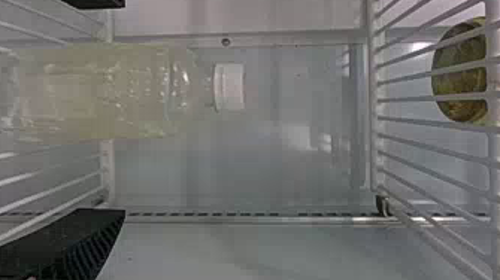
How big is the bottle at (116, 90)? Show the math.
Actual size ≈ 14.5 cm
Edges: (0, 95), (241, 85)
Size in the image = sqrt((241 - 0)^2 + (95 - 85)^2) = 241 px
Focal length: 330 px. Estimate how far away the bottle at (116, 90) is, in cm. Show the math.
Distance = focal length * actual size / size in the image = 330 * 14.5 / 241 = 19.9 cm
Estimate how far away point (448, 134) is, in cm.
33.8
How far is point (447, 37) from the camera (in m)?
0.203
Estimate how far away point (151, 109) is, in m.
0.193
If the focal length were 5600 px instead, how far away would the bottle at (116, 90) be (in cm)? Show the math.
Distance = focal length * actual size / size in the image = 5600 * 14.5 / 241 = 336.9 cm
